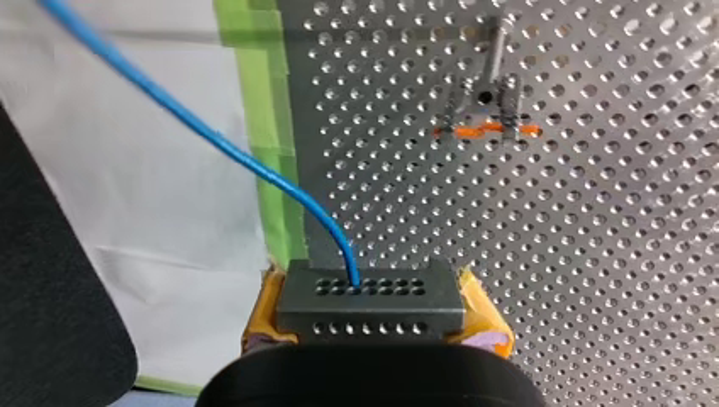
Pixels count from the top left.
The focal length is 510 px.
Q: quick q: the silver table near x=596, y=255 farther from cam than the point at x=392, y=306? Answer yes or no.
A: Yes
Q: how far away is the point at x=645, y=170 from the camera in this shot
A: About 36.0 centimeters
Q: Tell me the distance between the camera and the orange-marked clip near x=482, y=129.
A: About 37.0 centimeters
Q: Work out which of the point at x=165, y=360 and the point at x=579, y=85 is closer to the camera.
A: The point at x=579, y=85
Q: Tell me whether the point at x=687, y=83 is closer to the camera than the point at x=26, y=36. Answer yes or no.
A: Yes
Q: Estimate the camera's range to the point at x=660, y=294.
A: About 41.0 centimeters
